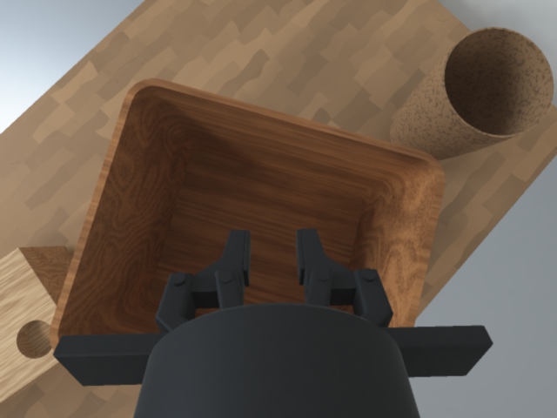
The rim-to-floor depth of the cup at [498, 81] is 14.3 centimetres.
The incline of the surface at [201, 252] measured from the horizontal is 0°.
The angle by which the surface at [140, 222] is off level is 90°.
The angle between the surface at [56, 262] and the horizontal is 90°.
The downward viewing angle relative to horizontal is 84°.
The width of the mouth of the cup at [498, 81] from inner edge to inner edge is 9.2 centimetres.
